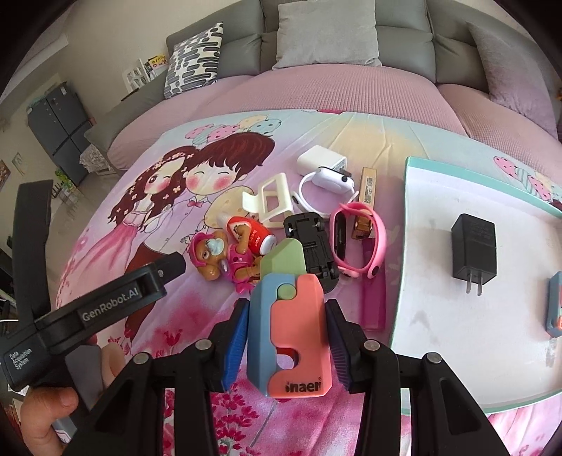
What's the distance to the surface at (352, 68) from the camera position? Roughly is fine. 48 cm.
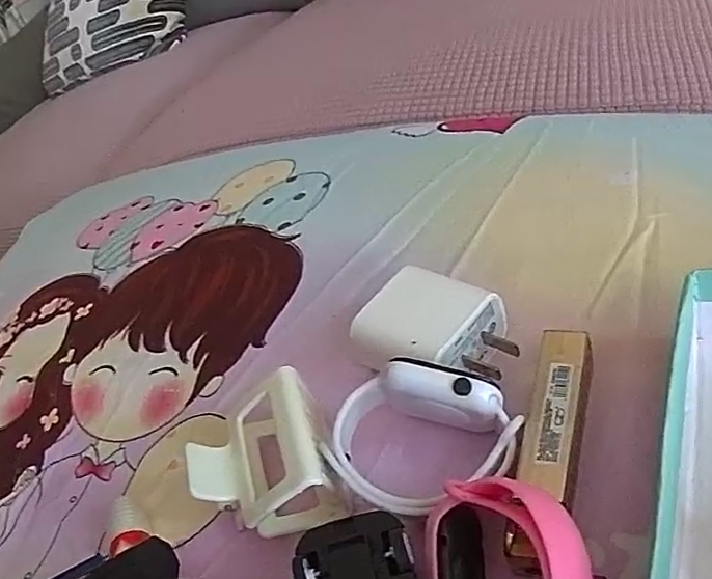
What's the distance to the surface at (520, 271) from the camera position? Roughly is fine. 26 cm.
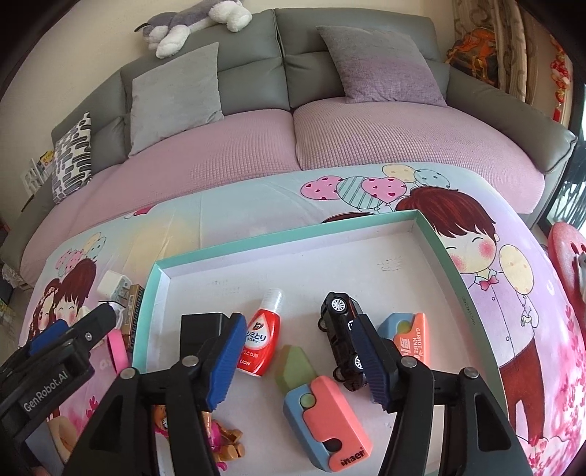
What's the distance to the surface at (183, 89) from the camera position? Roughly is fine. 55 cm.
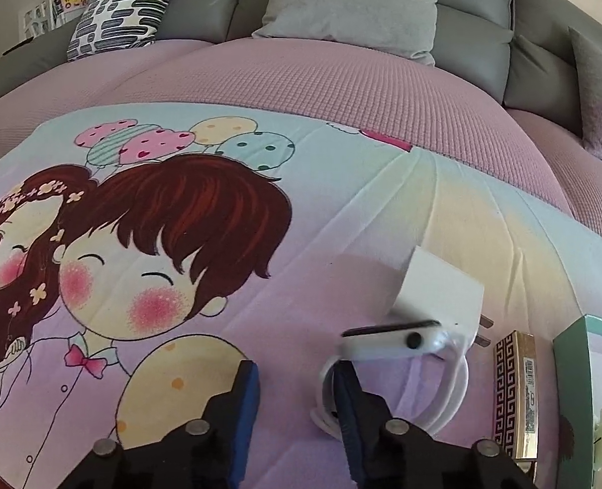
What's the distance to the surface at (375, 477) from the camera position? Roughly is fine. 6 cm.
